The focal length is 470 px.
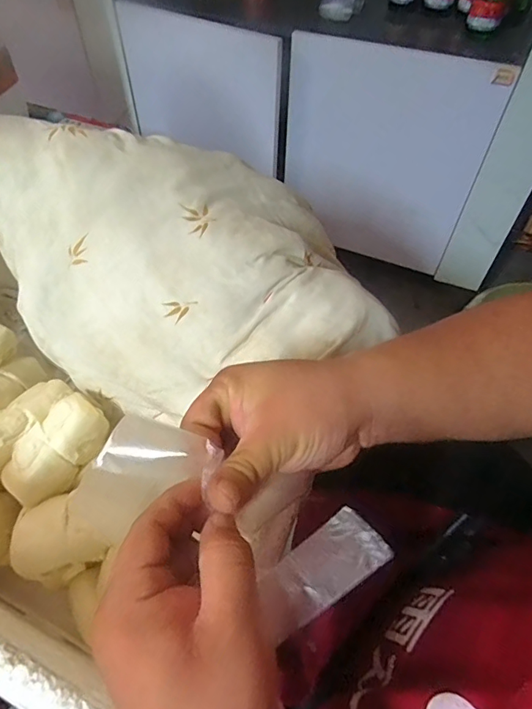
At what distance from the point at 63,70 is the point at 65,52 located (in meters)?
0.044

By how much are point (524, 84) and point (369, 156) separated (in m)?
0.312

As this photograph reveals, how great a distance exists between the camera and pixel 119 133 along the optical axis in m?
0.462

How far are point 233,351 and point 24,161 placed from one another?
27.8 centimetres

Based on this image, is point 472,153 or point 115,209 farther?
point 472,153

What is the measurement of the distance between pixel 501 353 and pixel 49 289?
1.273ft

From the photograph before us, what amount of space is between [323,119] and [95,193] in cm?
71.6

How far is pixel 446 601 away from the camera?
1.168 ft

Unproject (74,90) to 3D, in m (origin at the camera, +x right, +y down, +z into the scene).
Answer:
(-0.473, -0.653, 1.090)

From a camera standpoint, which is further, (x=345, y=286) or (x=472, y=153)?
(x=472, y=153)

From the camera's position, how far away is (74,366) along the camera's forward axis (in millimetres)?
467

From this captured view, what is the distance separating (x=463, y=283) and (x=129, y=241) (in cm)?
92.0

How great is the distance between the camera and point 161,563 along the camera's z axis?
0.230 m

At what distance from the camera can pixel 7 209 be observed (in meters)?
0.439

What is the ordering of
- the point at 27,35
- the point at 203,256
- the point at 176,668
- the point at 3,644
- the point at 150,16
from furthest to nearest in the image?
the point at 27,35, the point at 150,16, the point at 203,256, the point at 3,644, the point at 176,668

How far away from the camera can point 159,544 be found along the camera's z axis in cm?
23.5

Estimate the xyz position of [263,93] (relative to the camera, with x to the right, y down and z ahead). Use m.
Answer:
(-0.006, -0.528, 0.907)

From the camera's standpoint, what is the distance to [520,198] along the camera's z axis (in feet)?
3.074

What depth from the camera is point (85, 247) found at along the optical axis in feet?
1.389

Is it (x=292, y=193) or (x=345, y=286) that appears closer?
(x=345, y=286)

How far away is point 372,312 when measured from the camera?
408 mm

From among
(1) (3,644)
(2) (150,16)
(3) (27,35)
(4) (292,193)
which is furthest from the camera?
(3) (27,35)

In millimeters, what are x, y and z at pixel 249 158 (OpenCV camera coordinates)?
(-40, -473, 1096)
